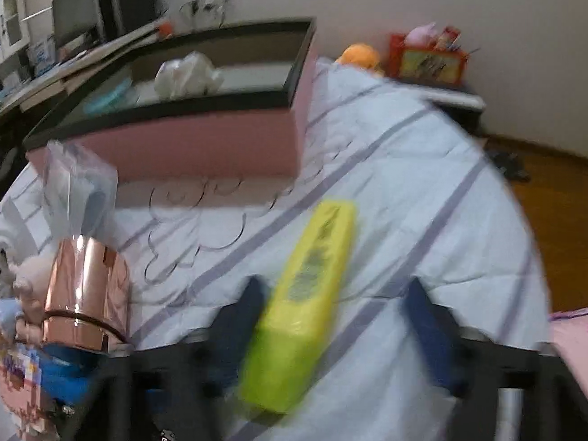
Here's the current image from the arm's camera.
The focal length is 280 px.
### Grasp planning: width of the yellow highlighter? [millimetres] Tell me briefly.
From the image, the width of the yellow highlighter is estimated at 26 mm.

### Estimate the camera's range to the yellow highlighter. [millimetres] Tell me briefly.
The distance from the camera to the yellow highlighter is 90 mm.

